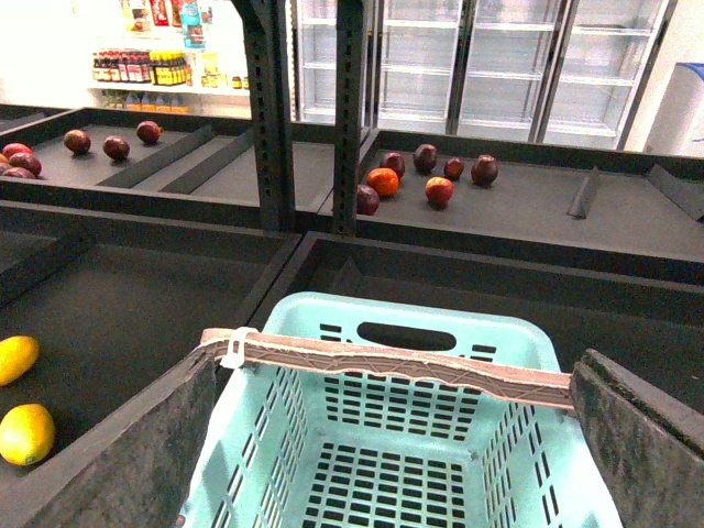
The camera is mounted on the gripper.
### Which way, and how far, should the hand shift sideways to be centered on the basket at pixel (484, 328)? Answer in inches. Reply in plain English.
Estimate: 5.2 inches right.

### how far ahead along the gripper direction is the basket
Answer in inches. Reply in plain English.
11.4 inches more.

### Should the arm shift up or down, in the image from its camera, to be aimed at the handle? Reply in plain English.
In the picture, down.

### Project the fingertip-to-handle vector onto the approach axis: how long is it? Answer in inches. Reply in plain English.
It's 3.9 inches.

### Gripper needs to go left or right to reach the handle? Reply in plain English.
Confirmed: right.

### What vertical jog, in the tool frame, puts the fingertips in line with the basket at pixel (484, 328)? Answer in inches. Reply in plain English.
You'd move 8.4 inches down.

